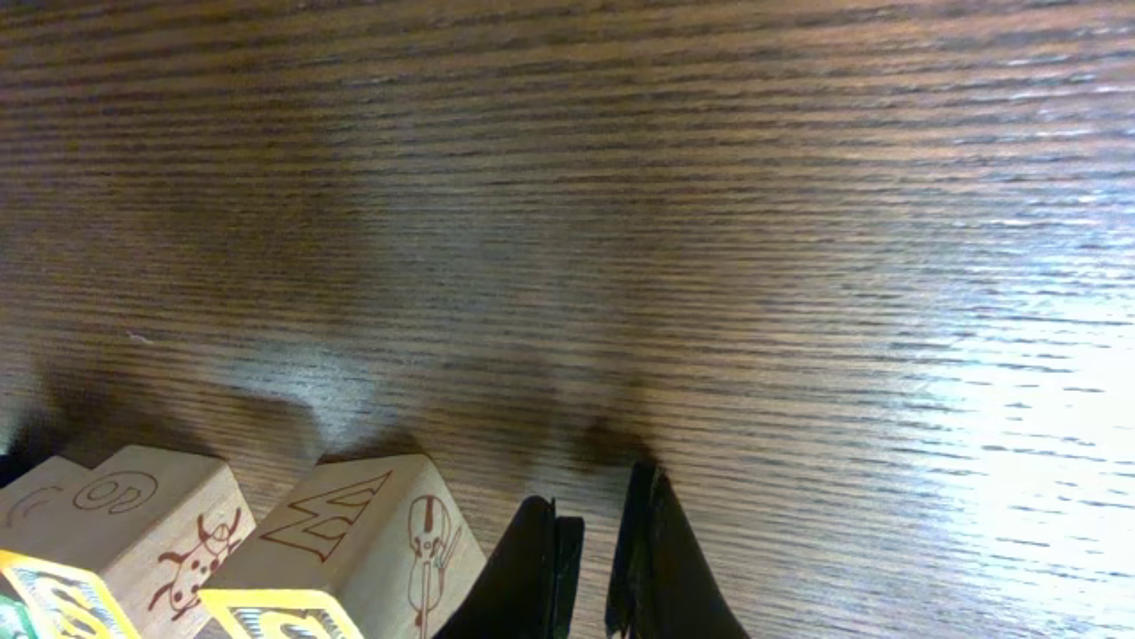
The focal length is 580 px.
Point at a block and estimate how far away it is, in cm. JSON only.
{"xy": [357, 567], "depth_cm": 9.0}
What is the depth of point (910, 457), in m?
0.081
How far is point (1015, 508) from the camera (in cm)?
8.0
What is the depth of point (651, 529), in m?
0.075
